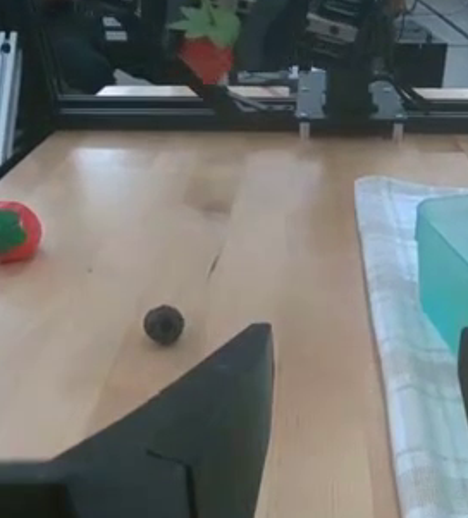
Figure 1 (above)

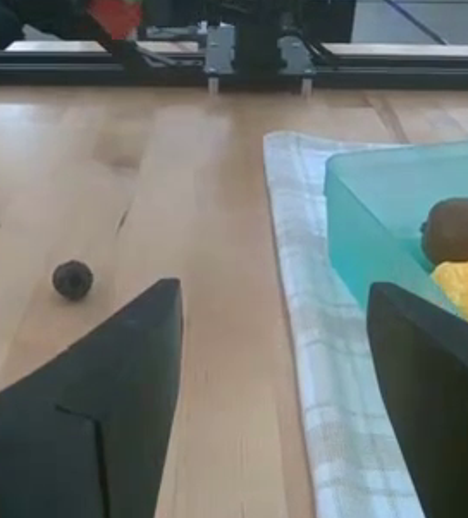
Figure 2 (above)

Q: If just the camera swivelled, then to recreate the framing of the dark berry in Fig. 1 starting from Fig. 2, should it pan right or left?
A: Left.
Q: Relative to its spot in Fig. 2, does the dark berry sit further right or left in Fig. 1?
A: Right.
